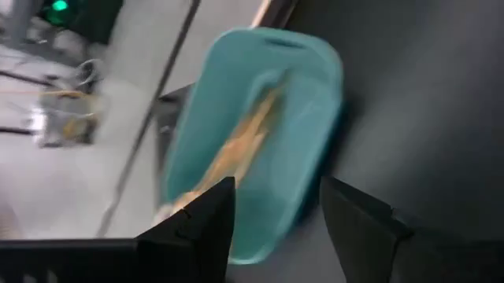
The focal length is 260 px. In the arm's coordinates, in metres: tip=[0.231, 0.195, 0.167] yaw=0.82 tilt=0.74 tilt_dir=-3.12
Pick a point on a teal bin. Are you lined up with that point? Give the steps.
Teal bin: at (303, 110)
Going straight down, the gripper lands at: (358, 185)
Error right in the picture ≈ -0.052 m
Error up in the picture ≈ 0.084 m
Picture right, in the arm's axes = (cos(yaw), sin(yaw)) = (cos(0.82), sin(0.82)) = (0.682, 0.731)
Picture up, in the arm's axes = (-sin(yaw), cos(yaw)) = (-0.731, 0.682)
Move = error right × picture right + error up × picture up = -0.052 × (0.682, 0.731) + 0.084 × (-0.731, 0.682) = (-0.097, 0.019) m
Goal = tip + move = (0.231, 0.195) + (-0.097, 0.019) = (0.134, 0.214) m
Length of the move = √((-0.097)² + 0.019²) = 0.099 m
Lined up (within 0.02 m)? 0.099 ≥ 0.02, so no
